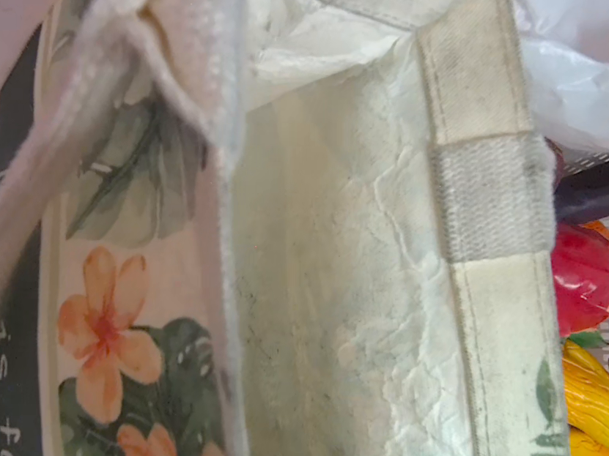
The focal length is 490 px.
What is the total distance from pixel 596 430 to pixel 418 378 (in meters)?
0.362

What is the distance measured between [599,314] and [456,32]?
354 millimetres

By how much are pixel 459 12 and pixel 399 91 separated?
1.13 inches

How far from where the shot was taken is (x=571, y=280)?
42.9 centimetres

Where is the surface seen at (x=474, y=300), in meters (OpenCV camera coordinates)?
(0.058, 0.024, 0.183)

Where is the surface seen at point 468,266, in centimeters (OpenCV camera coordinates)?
(5.6, 1.2, 18.2)

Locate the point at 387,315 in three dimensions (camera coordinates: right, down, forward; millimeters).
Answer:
(29, 30, 188)

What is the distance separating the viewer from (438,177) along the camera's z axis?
7.10 inches

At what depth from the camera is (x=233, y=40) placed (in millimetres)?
75

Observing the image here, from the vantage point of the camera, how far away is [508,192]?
17.7 centimetres

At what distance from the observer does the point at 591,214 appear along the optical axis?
0.450m

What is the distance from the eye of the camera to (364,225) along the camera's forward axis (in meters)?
0.188

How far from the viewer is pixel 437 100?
0.576 feet

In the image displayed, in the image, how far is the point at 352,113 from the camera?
0.183m

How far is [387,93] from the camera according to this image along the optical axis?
0.178 m
